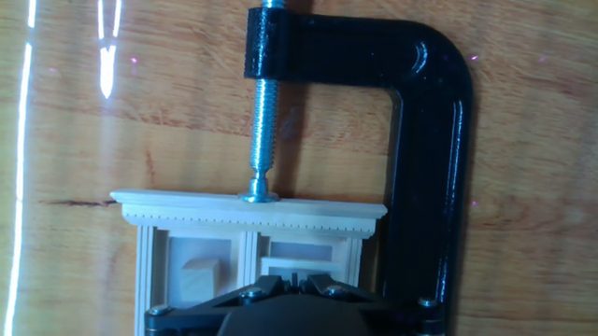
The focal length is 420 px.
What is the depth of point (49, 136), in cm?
26.5
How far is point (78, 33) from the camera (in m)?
0.257
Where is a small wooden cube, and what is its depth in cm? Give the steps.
Pixel: (200, 272)
Edges: (180, 279), (218, 281)
Span in pixels = √((218 − 180)² + (281 − 279)²) = 38 px
True span ≈ 2.2 cm
Depth = focal length × true span ÷ span in pixels = 420 × 2.2 ÷ 38 = 24.3 cm
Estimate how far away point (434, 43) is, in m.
0.243
